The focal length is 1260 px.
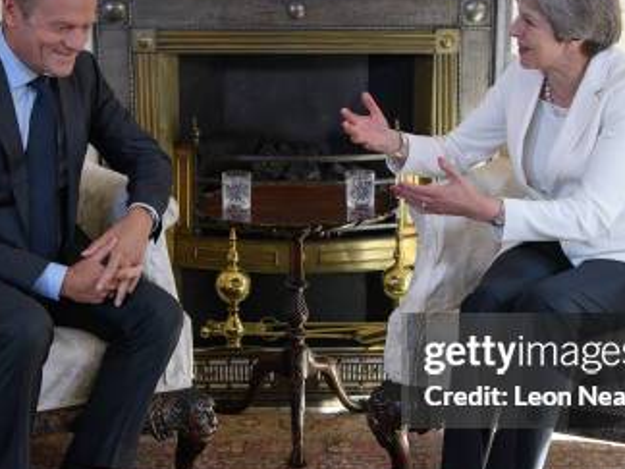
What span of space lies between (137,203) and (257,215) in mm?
327

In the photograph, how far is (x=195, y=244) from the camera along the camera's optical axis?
12.4ft

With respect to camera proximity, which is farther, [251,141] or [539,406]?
[251,141]

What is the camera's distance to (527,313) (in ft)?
7.51

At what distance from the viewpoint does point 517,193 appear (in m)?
2.69

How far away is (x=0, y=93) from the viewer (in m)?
2.28

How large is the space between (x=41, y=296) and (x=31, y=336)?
0.60ft

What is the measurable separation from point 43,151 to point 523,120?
913 mm

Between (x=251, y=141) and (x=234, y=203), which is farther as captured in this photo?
(x=251, y=141)

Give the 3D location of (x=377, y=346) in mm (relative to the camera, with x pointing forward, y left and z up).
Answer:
(3386, -173, -301)

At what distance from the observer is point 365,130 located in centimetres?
251

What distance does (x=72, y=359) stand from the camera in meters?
2.31

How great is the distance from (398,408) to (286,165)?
151cm

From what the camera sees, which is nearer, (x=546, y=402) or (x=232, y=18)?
(x=546, y=402)

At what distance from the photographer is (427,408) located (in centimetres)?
247

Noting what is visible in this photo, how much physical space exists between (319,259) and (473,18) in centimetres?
83

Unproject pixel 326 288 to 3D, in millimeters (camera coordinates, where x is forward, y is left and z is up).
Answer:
(4020, -46, -172)

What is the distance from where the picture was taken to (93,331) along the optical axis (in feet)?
7.75

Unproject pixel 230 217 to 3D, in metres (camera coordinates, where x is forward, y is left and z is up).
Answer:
(2.69, 0.18, 0.04)

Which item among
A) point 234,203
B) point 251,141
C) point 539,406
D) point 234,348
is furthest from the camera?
point 251,141

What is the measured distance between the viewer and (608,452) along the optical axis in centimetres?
287

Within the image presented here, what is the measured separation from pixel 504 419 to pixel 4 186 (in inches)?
39.2

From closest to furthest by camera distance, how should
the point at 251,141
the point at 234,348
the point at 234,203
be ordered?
the point at 234,203
the point at 234,348
the point at 251,141
